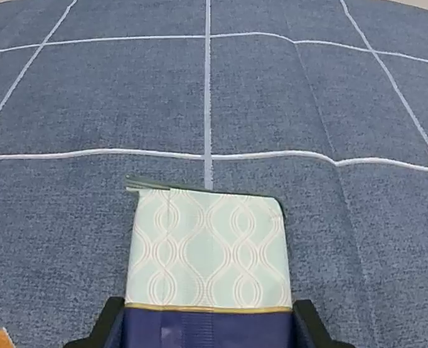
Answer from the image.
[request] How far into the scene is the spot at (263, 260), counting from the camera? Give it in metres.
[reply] Roughly 0.120 m.
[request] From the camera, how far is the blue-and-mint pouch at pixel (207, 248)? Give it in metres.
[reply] Roughly 0.121 m.
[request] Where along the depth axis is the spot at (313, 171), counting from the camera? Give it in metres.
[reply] Roughly 0.171 m.
